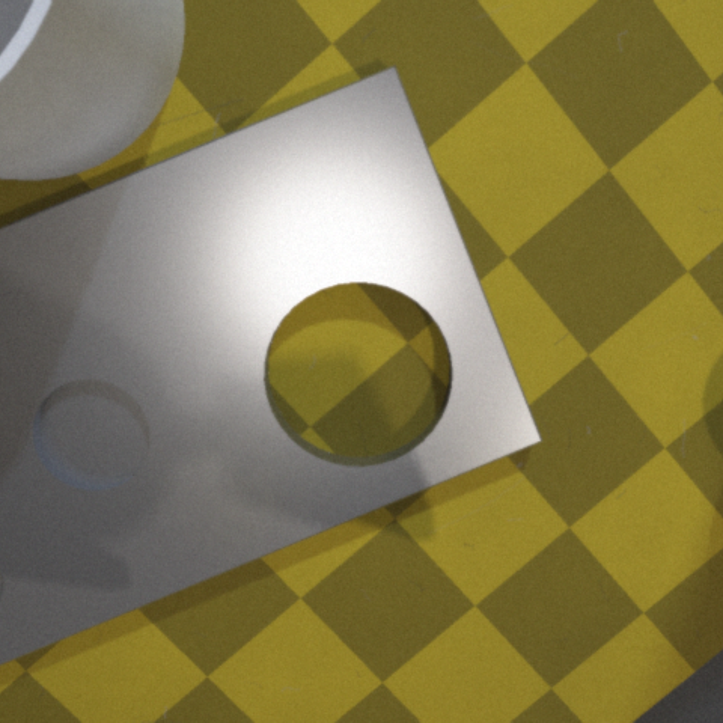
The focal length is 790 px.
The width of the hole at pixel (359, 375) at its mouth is 45 millimetres.
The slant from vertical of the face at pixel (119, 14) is 1 deg.
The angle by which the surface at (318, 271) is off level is 0 deg.
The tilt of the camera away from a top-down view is 9 deg.
